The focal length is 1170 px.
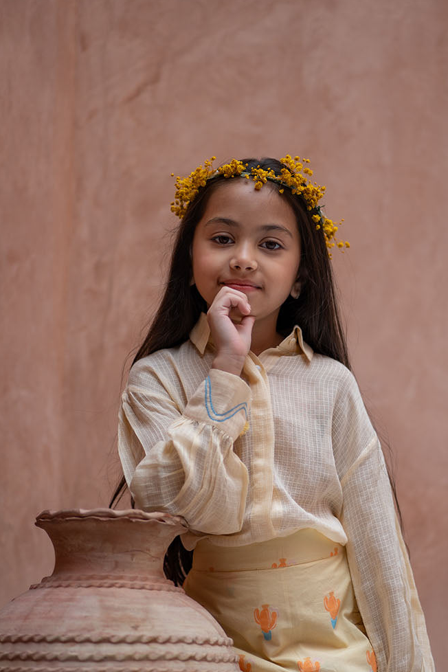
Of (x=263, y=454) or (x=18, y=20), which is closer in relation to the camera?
(x=263, y=454)

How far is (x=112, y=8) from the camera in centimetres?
415

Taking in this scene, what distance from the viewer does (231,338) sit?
2376 mm

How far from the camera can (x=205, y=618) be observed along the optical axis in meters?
2.08

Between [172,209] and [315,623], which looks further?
[172,209]

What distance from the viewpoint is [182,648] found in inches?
76.8

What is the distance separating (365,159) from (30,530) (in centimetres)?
176

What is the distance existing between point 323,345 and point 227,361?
0.42m

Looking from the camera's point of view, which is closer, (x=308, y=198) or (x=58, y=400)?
(x=308, y=198)

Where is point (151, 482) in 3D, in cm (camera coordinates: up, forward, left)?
(-28, 221, 14)

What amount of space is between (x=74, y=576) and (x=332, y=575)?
583mm

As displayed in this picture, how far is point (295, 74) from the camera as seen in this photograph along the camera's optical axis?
13.9 ft

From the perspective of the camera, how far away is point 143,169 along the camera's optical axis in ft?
13.5

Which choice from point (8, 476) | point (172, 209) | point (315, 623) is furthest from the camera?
point (8, 476)

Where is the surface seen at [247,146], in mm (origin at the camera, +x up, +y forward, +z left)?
(664, 4149, -83)

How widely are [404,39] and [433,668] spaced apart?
2.60 m

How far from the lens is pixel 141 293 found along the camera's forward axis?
4066 millimetres

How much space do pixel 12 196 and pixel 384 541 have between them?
192 centimetres

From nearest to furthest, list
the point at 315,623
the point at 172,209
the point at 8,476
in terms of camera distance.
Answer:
1. the point at 315,623
2. the point at 172,209
3. the point at 8,476

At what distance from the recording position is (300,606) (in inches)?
91.2

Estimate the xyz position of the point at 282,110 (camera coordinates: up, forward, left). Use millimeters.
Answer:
(802, 4218, -209)

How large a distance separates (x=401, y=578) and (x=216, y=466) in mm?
494

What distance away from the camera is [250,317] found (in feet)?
8.12
